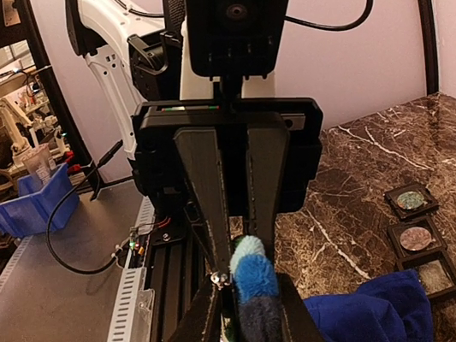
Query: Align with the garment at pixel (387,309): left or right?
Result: Right, that's it.
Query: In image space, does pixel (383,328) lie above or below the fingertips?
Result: In the frame, pixel (383,328) is below the fingertips.
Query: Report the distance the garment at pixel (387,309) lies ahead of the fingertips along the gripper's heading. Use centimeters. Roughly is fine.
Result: About 7 cm.
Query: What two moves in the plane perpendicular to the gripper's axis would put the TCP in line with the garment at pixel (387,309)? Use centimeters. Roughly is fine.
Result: The alignment correction needed for the garment at pixel (387,309) in gripper coordinates is 14 cm to the right and 16 cm down.
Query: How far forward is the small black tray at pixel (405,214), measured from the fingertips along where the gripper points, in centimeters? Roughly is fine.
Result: 23 cm.
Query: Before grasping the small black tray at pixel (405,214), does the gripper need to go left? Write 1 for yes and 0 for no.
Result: 0
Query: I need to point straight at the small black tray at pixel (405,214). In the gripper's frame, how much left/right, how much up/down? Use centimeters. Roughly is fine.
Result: You'd move 23 cm to the right and 18 cm down.
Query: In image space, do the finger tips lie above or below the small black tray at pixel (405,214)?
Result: The finger tips appear below the small black tray at pixel (405,214) in the picture.
